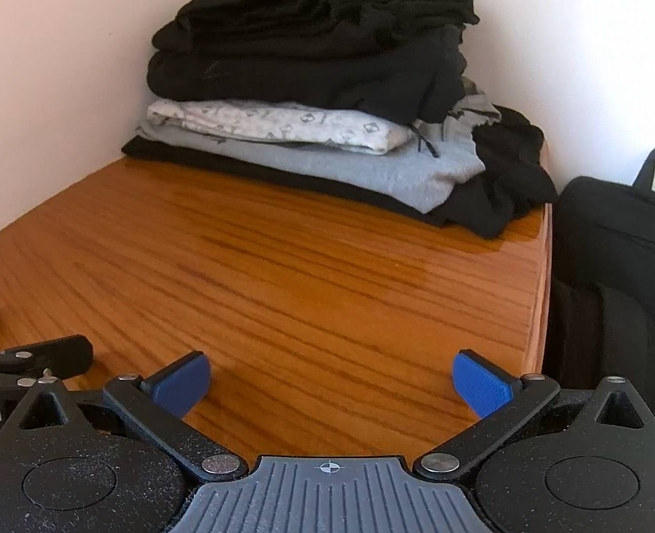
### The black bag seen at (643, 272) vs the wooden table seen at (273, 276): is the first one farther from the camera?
Yes.

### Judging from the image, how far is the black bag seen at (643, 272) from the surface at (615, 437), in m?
Roughly 0.43 meters.

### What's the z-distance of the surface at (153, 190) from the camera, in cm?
Around 31 centimeters.

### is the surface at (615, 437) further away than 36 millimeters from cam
Yes.

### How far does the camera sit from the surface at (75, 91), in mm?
Close to 301 millimeters.

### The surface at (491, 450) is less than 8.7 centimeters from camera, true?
Yes.

